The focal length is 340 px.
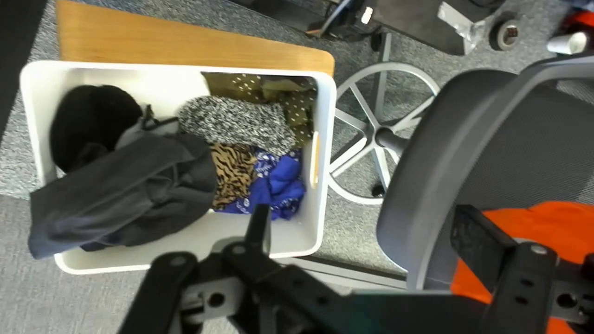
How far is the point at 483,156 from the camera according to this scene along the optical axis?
1.663 feet

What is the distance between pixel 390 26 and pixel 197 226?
0.46 meters

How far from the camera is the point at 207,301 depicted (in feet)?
0.37

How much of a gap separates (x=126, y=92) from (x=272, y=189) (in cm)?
28.7

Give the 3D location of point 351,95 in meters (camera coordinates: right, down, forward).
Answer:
(0.202, -0.280, 1.306)

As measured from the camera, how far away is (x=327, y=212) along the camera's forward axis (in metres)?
1.52

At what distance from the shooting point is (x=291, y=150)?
0.60 m

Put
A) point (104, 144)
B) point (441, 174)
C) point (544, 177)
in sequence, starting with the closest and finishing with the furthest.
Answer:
point (544, 177) < point (104, 144) < point (441, 174)

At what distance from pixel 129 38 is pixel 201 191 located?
273 millimetres

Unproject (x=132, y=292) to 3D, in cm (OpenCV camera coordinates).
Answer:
(-72.7, 54.2, 148.6)

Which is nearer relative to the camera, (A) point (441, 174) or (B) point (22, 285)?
(A) point (441, 174)

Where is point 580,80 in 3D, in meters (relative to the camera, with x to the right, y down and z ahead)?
(0.385, -0.120, 0.465)

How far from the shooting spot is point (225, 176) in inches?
23.78

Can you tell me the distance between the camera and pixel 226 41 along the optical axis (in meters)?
0.58

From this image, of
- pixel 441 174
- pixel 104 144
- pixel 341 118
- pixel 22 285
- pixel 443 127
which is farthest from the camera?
pixel 22 285

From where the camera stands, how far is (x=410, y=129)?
4.423 feet

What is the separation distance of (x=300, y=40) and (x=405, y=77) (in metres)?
0.47

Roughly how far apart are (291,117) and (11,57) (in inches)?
38.16

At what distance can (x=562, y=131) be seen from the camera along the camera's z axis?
446 mm

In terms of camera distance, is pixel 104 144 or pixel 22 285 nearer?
pixel 104 144

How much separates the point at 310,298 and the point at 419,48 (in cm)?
149.4

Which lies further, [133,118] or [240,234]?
[240,234]

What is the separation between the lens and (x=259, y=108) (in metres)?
0.56
